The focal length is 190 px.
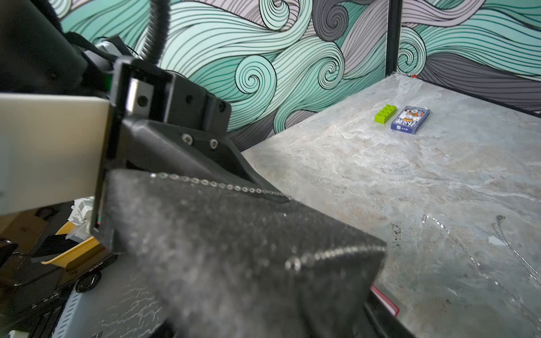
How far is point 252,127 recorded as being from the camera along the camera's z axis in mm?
725

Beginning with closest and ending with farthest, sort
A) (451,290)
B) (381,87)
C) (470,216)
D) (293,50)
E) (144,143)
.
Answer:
(144,143) < (451,290) < (470,216) < (293,50) < (381,87)

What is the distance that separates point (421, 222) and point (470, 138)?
264 millimetres

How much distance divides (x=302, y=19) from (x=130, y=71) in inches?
25.34

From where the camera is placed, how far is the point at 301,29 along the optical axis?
1.983ft

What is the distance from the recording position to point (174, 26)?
0.499 meters

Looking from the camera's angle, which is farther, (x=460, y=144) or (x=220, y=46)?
(x=220, y=46)

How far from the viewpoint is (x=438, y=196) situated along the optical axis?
0.382 m

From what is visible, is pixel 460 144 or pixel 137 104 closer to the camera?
pixel 137 104

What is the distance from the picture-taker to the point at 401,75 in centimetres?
73.7

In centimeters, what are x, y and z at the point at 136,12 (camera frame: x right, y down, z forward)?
(-34.1, -35.2, 46.3)

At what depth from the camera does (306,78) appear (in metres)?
0.694

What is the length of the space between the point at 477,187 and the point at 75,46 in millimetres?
596

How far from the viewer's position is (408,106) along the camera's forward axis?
56.8 centimetres

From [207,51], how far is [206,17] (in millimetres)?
76

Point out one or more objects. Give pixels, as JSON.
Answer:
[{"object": "insert", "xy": [225, 237]}]

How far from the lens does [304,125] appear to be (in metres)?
0.700

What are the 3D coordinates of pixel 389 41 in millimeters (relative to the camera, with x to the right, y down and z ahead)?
(428, -442, 714)
